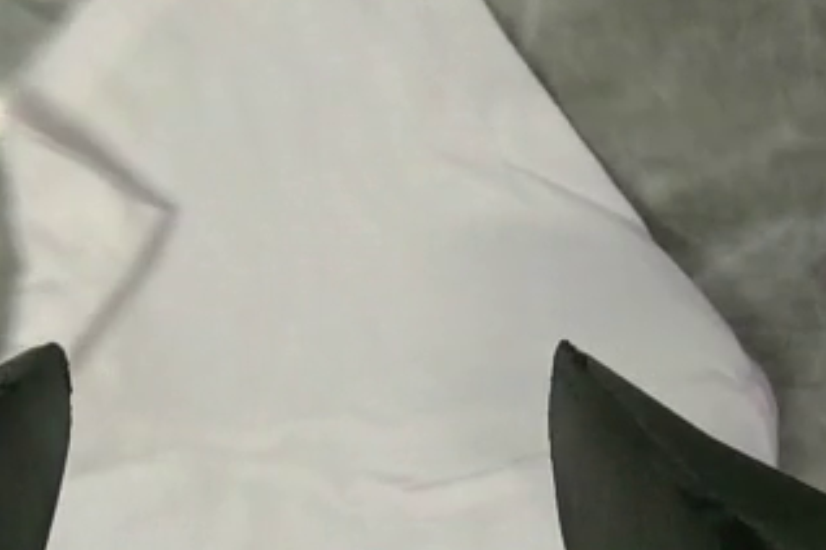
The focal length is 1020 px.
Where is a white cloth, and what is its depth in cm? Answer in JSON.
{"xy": [315, 232], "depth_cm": 29.3}
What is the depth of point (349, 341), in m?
0.296
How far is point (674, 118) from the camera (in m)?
0.267
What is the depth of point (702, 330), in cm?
27.3
